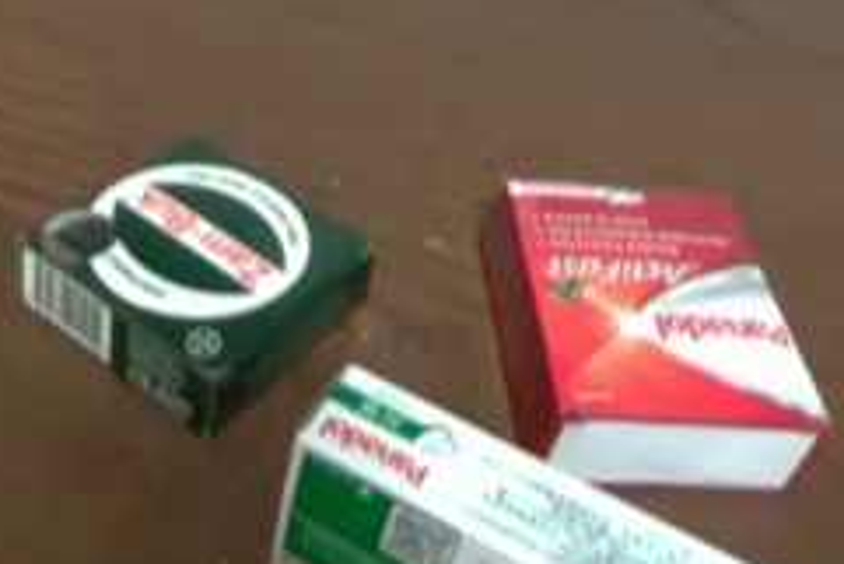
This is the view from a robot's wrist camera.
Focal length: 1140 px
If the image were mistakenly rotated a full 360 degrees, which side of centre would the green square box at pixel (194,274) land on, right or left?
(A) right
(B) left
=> B
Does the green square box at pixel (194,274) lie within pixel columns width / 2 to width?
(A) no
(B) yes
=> A
